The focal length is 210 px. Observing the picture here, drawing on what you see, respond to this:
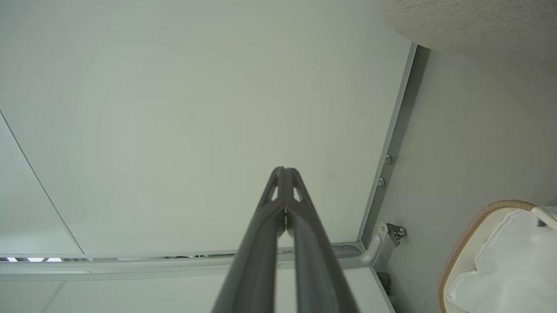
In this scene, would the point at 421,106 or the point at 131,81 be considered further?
the point at 421,106

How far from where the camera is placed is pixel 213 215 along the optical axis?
2.612 ft

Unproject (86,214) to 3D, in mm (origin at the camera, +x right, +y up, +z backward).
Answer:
(-682, -208, -728)

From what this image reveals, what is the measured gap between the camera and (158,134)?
0.631 meters

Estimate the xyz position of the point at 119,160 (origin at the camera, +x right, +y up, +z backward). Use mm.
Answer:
(-497, -16, -652)

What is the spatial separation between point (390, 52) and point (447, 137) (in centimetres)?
27.5

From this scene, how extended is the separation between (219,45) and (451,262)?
0.698m

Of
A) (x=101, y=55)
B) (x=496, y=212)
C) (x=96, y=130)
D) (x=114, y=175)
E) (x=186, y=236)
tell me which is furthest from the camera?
(x=186, y=236)

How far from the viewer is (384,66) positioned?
1.964ft

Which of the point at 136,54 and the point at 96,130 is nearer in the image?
the point at 136,54

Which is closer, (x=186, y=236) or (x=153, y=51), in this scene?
(x=153, y=51)

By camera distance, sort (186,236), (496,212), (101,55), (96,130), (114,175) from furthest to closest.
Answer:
(186,236) > (114,175) > (96,130) > (101,55) > (496,212)

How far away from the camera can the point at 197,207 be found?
76.9 cm

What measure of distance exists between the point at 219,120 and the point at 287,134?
21.3cm

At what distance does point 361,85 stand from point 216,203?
61.9cm

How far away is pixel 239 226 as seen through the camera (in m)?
0.831

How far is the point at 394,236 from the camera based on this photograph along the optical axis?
0.706 metres

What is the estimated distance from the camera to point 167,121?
62.0 centimetres

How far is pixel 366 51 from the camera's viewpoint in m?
0.578

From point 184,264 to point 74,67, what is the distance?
2.325ft

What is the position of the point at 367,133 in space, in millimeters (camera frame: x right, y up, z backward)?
(290, 73, -695)

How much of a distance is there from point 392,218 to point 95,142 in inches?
40.77

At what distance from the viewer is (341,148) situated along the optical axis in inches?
28.15
